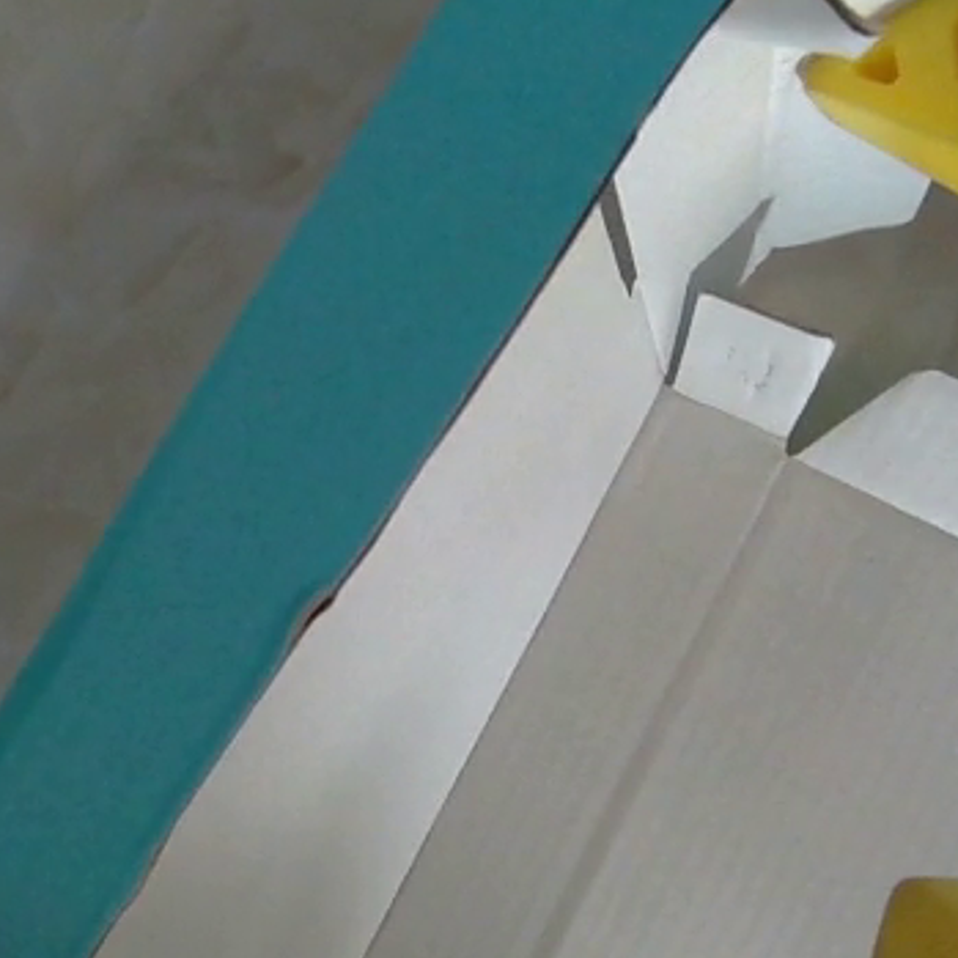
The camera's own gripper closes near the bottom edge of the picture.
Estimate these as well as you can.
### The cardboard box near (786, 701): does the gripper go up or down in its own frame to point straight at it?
Down

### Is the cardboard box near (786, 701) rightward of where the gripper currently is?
Yes

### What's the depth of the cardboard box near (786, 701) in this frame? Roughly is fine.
20 centimeters

